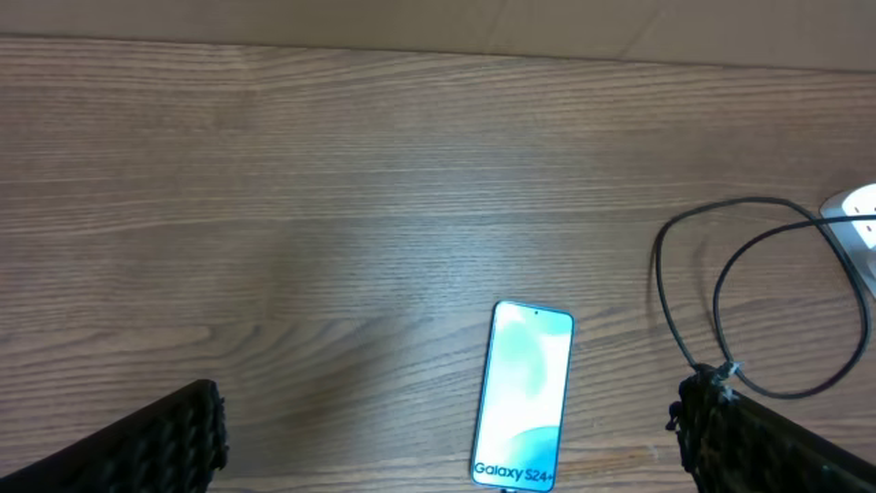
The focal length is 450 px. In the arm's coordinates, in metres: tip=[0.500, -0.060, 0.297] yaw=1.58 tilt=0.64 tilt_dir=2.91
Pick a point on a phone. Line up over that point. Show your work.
Phone: at (515, 453)
Spot straight below the gripper: (376, 341)
Offset right in the image ≈ 0.122 m
Offset up in the image ≈ -0.094 m
Image right, in the arm's axes = (cos(yaw), sin(yaw)) = (cos(1.58), sin(1.58)) = (-0.009, 1.000)
Image up, in the arm's axes = (-sin(yaw), cos(yaw)) = (-1.000, -0.009)
Move = offset right × image right + offset up × image up = 0.122 × (-0.009, 1.000) + (-0.094) × (-1.000, -0.009) = (0.093, 0.123) m
Target = tip + move = (0.500, -0.060) + (0.093, 0.123) = (0.593, 0.063) m
Distance to move = √(0.093² + 0.123²) = 0.154 m
Lined up already (within 0.02 m)? 0.154 ≥ 0.02, so no
